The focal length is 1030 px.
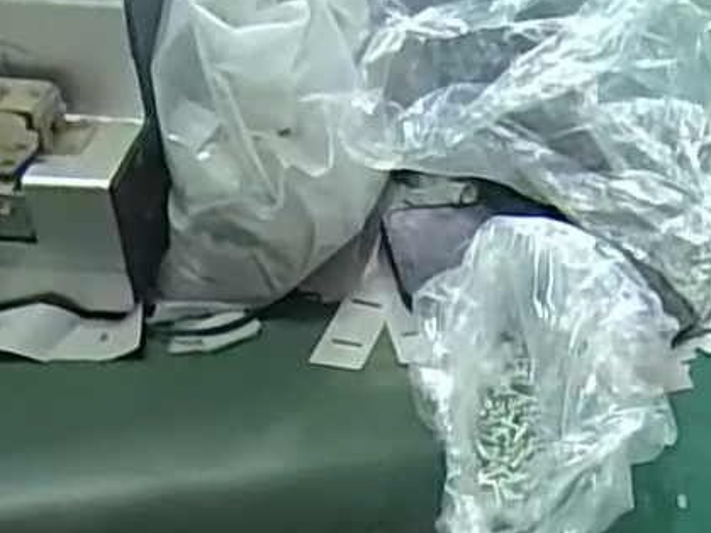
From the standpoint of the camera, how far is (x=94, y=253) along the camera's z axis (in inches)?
19.79

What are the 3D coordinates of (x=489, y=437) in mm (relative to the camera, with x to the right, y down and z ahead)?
(59, 75, 451)

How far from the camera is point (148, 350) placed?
0.505 metres

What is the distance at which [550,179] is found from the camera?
55.3cm

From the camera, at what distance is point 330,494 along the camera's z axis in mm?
449

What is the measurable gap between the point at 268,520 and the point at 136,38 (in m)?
0.225

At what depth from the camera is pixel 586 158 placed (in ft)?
1.869

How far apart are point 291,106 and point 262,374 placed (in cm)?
13.2

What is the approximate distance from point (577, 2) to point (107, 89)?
9.76 inches

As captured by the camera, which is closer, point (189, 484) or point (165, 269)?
point (189, 484)

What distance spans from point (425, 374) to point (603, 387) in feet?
0.257

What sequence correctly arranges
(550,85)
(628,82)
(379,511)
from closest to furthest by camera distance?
(379,511), (550,85), (628,82)

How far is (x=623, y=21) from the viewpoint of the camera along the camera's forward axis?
1.766ft

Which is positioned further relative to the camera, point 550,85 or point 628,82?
point 628,82

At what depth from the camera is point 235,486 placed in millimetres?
458

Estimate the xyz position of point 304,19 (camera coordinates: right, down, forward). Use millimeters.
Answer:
(-22, -111, 470)

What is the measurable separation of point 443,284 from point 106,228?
0.154m

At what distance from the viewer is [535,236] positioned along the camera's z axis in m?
0.459

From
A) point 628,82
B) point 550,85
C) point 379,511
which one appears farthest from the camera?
point 628,82

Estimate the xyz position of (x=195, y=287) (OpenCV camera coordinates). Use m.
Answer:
(-0.074, 0.010, 0.516)

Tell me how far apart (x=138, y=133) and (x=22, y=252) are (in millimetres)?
75

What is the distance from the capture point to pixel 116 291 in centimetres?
51.5
